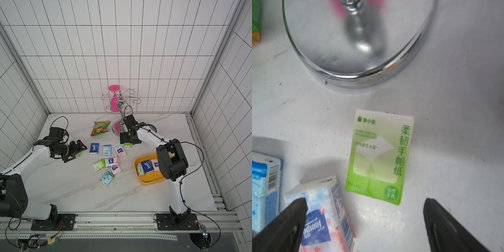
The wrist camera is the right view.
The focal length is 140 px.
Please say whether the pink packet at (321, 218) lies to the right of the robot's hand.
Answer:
No.
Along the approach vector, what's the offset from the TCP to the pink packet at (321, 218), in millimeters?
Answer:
About 23 millimeters.
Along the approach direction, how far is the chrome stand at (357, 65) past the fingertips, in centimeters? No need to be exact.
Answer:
Something like 8 centimeters.
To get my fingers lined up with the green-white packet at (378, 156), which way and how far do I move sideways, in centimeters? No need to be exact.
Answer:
Estimate: 1 centimeter right.
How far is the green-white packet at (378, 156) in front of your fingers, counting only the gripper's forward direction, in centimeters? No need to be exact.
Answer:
That'd be 4 centimeters.
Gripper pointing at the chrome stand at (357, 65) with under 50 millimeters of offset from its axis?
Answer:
No.
